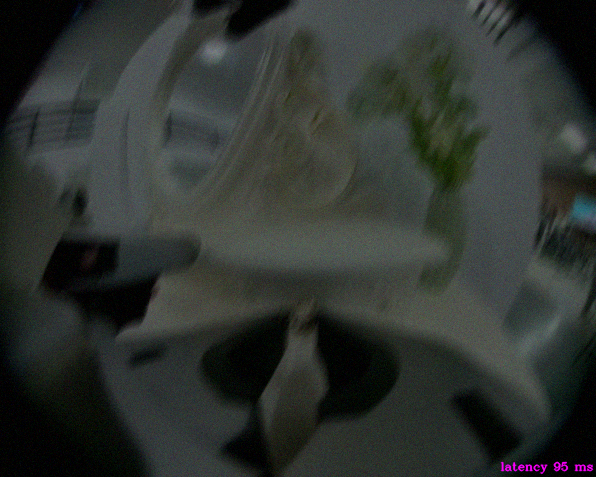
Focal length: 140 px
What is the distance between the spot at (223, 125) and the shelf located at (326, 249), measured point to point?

4983 mm

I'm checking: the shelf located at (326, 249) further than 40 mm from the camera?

yes

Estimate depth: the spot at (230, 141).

187 mm

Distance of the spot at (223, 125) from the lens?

3088 mm

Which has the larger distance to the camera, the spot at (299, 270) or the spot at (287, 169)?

the spot at (287, 169)

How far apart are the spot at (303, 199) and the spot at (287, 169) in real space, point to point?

48 mm

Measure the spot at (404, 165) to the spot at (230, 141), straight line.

288 mm

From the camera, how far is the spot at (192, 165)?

2765 mm

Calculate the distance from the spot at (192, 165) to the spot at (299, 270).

4252 mm

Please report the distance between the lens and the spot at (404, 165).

185 mm

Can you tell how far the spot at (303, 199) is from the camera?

195 mm

